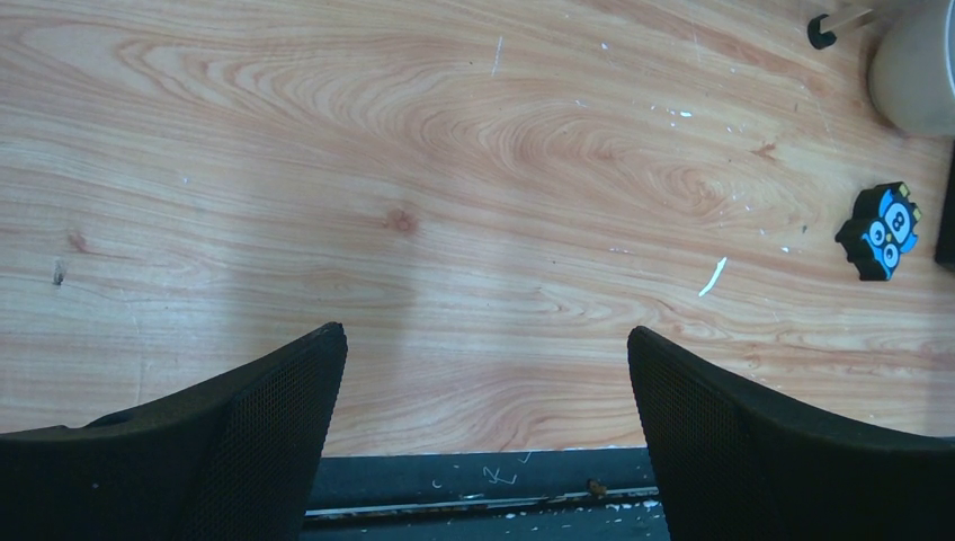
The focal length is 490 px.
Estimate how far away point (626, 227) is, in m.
0.292
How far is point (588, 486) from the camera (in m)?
0.304
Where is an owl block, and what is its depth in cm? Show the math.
Location: (876, 237)
Endpoints: (854, 263), (908, 191)
Size in pixels = √((908 − 854)² + (263 − 191)²) = 90 px
True size ≈ 6.9 cm
Distance from the camera = focal length × true size / size in pixels = 490 × 6.9 / 90 = 37.6 cm
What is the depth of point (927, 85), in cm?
33.1
